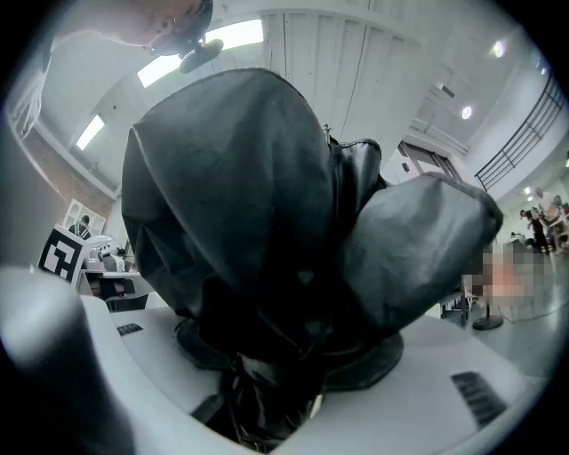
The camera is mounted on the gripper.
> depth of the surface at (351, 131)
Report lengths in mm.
roughly 1498 mm
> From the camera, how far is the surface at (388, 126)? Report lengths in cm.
roughly 122.1 cm
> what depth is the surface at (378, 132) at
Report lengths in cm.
roughly 140.0 cm
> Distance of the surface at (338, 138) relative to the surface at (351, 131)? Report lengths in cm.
roughly 20.4 cm
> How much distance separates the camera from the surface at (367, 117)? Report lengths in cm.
roughly 126.3 cm
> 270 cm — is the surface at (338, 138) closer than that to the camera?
yes
